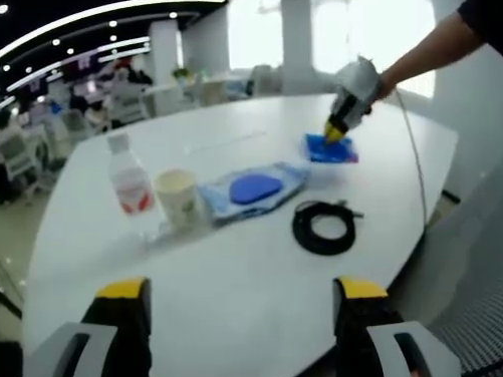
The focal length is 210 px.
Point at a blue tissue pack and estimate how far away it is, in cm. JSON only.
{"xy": [335, 152], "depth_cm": 41.2}
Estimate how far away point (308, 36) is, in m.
2.33
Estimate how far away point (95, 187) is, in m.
0.47
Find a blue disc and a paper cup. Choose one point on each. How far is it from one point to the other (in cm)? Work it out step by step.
Blue disc: at (251, 187), depth ≈ 41.1 cm
Paper cup: at (175, 186), depth ≈ 30.6 cm
Offset across the image ≈ 11.9 cm
Depth offset = 41.1 − 30.6 = 10.5 cm
Distance = √(offset across the image² + depth offset²) = √(11.9² + 10.5²) = 15.9 cm
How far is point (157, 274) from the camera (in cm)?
26.5
